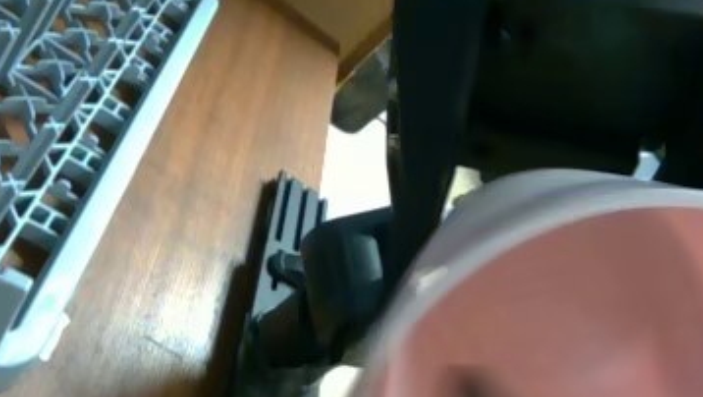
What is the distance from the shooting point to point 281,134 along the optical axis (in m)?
0.707

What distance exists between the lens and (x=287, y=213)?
0.610 meters

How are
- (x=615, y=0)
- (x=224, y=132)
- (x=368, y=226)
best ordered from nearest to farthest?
(x=615, y=0)
(x=368, y=226)
(x=224, y=132)

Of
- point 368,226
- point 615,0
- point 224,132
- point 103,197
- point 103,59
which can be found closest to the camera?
point 615,0

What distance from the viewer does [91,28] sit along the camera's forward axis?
58.5 centimetres

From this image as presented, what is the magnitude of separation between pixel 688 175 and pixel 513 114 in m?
0.047

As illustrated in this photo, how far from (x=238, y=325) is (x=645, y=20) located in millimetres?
434

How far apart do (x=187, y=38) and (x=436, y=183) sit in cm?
54.9

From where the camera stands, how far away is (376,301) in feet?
1.277

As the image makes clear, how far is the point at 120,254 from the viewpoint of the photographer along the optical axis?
485 millimetres

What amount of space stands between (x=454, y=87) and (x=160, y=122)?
492mm

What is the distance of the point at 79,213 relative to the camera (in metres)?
0.451

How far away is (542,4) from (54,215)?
1.284 feet

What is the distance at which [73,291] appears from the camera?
0.444m

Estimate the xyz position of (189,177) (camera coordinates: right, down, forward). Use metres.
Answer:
(-0.143, -0.019, 0.576)

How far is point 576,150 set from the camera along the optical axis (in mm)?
174

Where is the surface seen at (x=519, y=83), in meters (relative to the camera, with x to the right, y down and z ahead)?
(0.044, -0.030, 0.165)

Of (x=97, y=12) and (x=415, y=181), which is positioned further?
(x=97, y=12)

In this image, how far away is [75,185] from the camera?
485 mm

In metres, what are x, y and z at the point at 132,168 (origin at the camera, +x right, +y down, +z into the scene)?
(-0.168, -0.024, 0.501)

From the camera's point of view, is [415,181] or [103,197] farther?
[103,197]

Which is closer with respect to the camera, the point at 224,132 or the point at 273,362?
the point at 273,362

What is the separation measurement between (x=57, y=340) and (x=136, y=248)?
0.101 m
